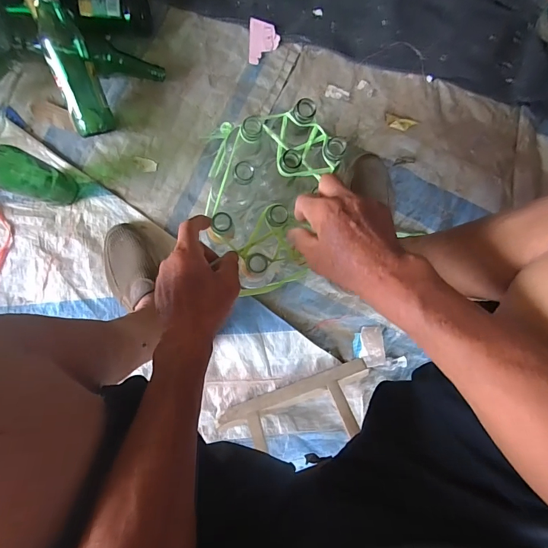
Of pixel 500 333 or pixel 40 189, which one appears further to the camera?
pixel 40 189

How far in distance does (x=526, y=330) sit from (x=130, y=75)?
0.801 metres

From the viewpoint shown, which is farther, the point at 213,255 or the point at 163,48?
the point at 163,48

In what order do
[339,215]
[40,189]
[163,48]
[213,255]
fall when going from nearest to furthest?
1. [339,215]
2. [213,255]
3. [40,189]
4. [163,48]

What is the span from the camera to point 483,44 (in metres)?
0.770

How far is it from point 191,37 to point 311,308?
616mm

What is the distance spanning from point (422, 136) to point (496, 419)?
649 mm

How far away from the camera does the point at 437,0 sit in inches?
30.35

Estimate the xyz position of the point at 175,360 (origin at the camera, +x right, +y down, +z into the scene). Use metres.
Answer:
(-0.086, 0.076, 0.314)

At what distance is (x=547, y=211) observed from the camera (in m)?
0.330

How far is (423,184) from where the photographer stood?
2.436 ft

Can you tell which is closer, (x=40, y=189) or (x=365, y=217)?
(x=365, y=217)

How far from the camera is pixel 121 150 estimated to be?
710 mm

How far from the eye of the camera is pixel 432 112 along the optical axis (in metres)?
0.761

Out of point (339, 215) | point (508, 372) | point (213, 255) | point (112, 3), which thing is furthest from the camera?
point (112, 3)

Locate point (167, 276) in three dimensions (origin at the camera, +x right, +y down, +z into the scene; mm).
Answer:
(-110, 2, 368)

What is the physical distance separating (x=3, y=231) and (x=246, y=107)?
53.0cm

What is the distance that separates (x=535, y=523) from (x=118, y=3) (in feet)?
3.115

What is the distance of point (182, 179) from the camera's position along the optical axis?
2.315ft

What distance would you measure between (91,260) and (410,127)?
2.292 feet

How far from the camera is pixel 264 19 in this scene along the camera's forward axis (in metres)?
0.732

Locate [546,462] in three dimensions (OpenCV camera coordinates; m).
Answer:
(0.182, 0.126, 0.238)

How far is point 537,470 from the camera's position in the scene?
24.6cm
